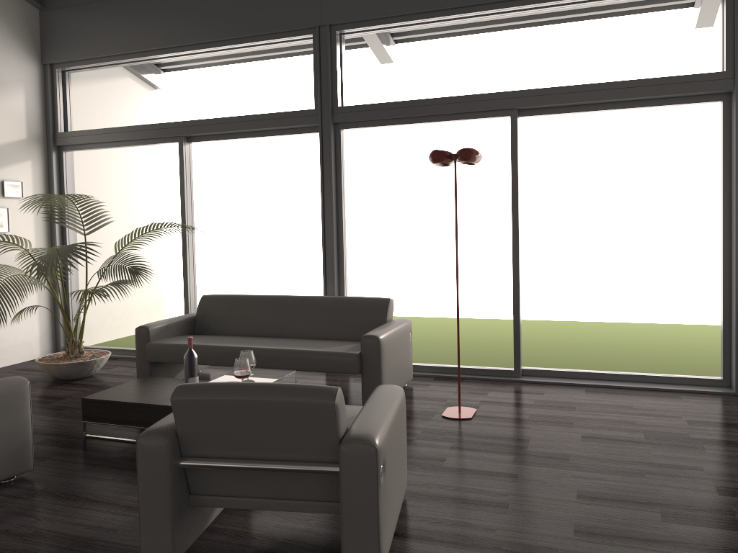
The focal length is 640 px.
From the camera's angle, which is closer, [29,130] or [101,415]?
[101,415]

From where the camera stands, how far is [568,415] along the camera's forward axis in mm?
4267

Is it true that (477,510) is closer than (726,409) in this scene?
Yes

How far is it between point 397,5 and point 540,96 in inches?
56.7

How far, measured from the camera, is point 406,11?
5.35 metres

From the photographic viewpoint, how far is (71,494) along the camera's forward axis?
10.4 ft

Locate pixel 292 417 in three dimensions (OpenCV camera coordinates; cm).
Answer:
(-28, 61, 234)

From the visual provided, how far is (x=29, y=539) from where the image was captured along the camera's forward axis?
2.72 meters

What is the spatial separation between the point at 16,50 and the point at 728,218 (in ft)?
21.9

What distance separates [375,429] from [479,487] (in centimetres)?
104

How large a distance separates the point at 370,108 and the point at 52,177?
3.61 meters

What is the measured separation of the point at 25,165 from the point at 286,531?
5.34 metres

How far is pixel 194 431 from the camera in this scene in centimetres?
243

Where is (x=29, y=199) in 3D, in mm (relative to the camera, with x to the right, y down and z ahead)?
(-3482, -534, 6559)

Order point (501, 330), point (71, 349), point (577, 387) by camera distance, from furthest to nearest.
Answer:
1. point (501, 330)
2. point (71, 349)
3. point (577, 387)

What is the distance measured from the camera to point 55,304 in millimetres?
6828

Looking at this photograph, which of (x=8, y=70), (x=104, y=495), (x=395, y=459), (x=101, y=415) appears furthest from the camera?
(x=8, y=70)

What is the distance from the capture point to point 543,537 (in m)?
2.63

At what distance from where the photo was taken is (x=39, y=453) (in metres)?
3.78

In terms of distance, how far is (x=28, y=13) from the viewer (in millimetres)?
6560

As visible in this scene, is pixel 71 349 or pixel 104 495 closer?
pixel 104 495

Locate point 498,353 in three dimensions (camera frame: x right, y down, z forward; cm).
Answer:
(129, 101, 636)

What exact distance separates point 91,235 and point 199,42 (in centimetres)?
272
